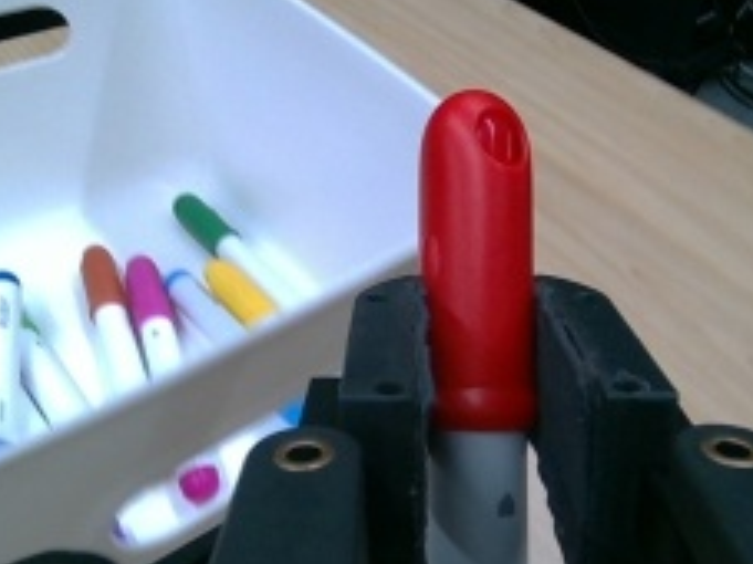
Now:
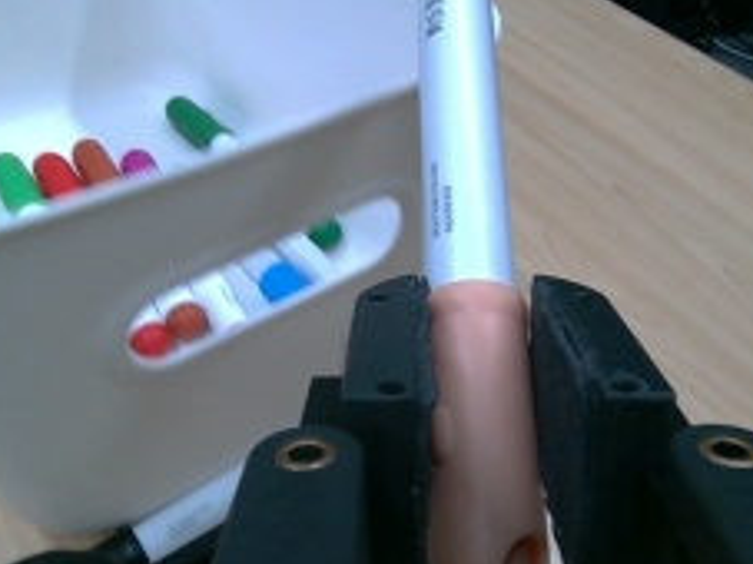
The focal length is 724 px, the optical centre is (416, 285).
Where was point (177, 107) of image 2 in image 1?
[184, 206]
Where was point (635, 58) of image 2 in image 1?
[652, 124]
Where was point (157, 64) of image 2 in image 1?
[163, 160]
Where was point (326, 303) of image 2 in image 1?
hidden
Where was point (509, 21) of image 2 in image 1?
[525, 91]
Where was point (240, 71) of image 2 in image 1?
[247, 170]
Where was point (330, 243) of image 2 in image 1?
hidden
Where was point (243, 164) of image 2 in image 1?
[219, 366]
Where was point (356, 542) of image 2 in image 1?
on the gripper
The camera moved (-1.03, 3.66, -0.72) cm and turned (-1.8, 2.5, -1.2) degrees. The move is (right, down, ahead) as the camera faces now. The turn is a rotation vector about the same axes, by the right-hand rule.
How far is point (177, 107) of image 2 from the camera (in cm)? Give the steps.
In image 1: (184, 206)
Lens distortion: small
With the camera's turn undone = (184, 206) rotated by (1.8, -2.5, 1.2) degrees = (150, 176)
Parallax in y = 176 − 107 = 69 px
Pixels from centre = 176 − 285 = -109 px
Depth = (focal length × move down − pixels from centre × move ahead) ÷ parallax = (724 × 3.66 − (-109) × (-0.72)) ÷ 69 = (2649.84 − 78.48) ÷ 69 = 2571.36 ÷ 69 = 37.3 cm
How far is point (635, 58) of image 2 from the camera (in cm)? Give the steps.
In image 1: (652, 124)
Lens distortion: small
With the camera's turn undone = (652, 124) rotated by (1.8, -2.5, 1.2) degrees = (623, 107)
Parallax in y = 107 − 58 = 49 px
Pixels from centre = 107 − 285 = -178 px
Depth = (focal length × move down − pixels from centre × move ahead) ÷ parallax = (724 × 3.66 − (-178) × (-0.72)) ÷ 49 = (2649.84 − 128.16) ÷ 49 = 2521.68 ÷ 49 = 51.5 cm
